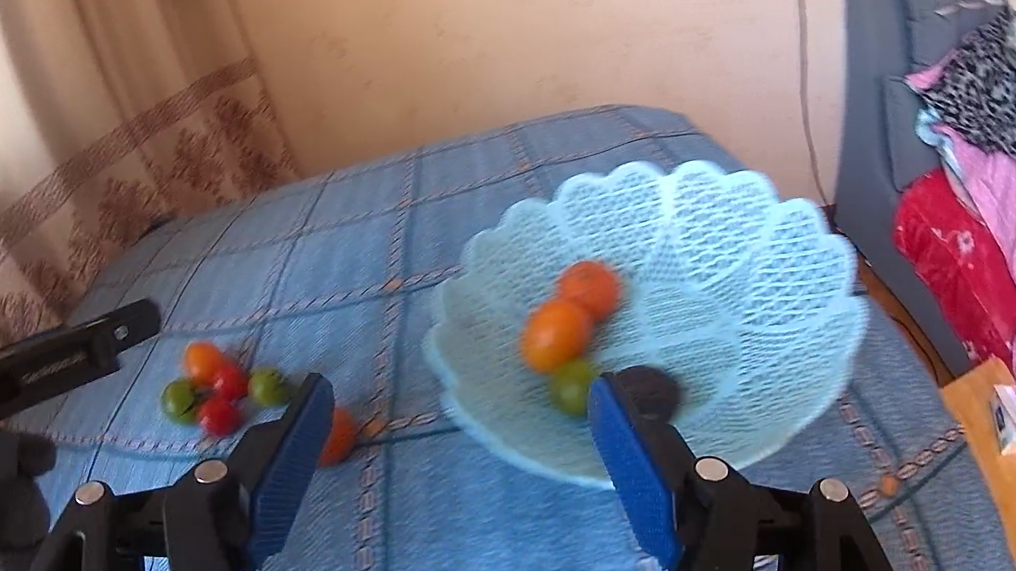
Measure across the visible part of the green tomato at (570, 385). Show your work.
Physical span ≈ 2.6 cm
Endpoints: (563, 411), (579, 358)
Apparent span = √((579 − 563)² + (411 − 358)²) = 55 px
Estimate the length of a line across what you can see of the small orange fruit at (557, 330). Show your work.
Physical span ≈ 4.0 cm
Endpoints: (521, 351), (588, 314)
Apparent span = √((588 − 521)² + (351 − 314)²) = 77 px
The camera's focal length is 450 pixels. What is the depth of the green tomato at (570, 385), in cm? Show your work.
Depth = focal length × physical span / apparent span = 450 × 2.6 / 55 = 21.3 cm
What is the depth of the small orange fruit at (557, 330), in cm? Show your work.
Depth = focal length × physical span / apparent span = 450 × 4.0 / 77 = 23.4 cm
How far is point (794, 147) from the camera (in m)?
1.09
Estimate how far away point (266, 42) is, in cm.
100.3
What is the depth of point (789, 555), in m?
0.05
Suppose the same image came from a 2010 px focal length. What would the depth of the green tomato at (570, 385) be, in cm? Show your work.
Depth = focal length × physical span / apparent span = 2010 × 2.6 / 55 = 95.0 cm
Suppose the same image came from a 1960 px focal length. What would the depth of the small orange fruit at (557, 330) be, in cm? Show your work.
Depth = focal length × physical span / apparent span = 1960 × 4.0 / 77 = 101.8 cm
